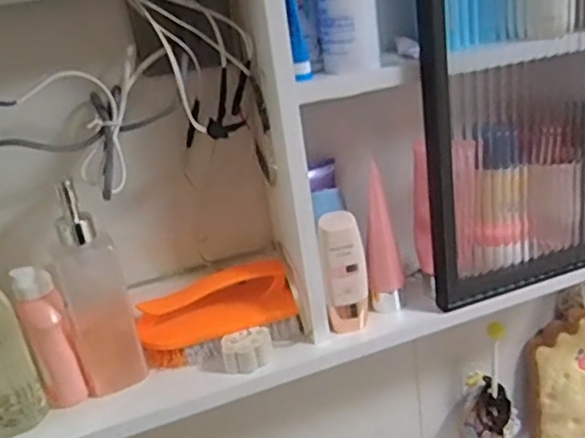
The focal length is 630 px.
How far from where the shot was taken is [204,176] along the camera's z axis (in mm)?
562

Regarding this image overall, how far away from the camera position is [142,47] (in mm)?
513

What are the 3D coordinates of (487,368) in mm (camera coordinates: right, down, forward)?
(237, 182, 747)

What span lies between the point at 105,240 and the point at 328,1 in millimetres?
259

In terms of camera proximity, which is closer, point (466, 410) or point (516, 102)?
point (516, 102)

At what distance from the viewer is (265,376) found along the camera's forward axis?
53.4 cm

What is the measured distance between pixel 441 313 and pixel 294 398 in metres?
0.259

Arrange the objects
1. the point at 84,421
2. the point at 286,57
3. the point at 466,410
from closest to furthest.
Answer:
the point at 286,57 → the point at 84,421 → the point at 466,410

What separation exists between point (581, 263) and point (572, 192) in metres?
0.072

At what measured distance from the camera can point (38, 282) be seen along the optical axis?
1.648 feet

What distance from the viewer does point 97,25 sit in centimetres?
50.9

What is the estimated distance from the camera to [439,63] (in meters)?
0.499

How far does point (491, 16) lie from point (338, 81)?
0.502 ft

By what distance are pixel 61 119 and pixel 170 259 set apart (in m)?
0.154

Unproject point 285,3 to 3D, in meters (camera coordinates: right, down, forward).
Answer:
(-0.005, -0.157, 0.458)

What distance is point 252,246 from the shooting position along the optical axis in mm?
597

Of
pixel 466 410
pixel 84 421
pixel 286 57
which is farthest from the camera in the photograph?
pixel 466 410

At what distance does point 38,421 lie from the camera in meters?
0.519

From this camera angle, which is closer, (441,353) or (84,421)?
(84,421)

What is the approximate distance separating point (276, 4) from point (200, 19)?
2.62 inches

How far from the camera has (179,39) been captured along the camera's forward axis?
0.486 metres

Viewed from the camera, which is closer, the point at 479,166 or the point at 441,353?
the point at 479,166

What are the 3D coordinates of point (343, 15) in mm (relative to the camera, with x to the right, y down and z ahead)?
(39, -155, 473)
